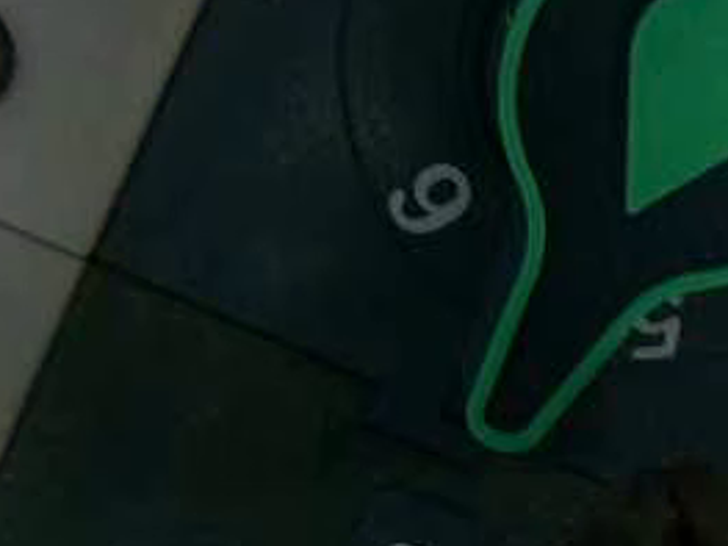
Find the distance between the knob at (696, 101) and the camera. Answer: About 12 cm.
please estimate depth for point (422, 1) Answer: About 14 cm.
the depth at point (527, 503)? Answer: About 15 cm.
